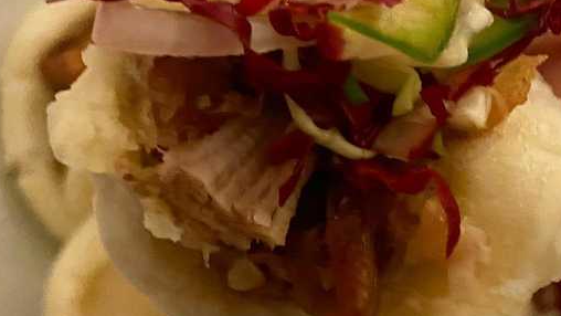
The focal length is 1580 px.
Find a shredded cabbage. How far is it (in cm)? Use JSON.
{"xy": [326, 135], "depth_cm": 20.7}
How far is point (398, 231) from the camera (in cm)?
21.7
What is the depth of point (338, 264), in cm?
21.4
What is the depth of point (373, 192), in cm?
21.3
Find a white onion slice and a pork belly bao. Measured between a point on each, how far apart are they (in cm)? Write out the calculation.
White onion slice: at (177, 33), depth ≈ 20.6 cm
Pork belly bao: at (336, 128), depth ≈ 21.0 cm
Offset across the image ≈ 2.4 cm
Depth offset = 21.0 - 20.6 = 0.4 cm
Distance = √(offset across the image² + depth offset²) = √(2.4² + 0.4²) = 2.4 cm
